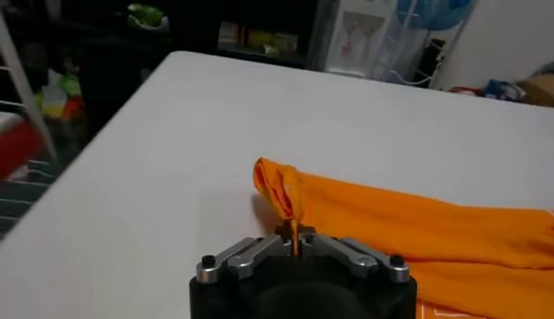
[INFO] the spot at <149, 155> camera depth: 33 cm
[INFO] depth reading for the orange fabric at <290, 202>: 26 cm
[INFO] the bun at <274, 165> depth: no bun in this image
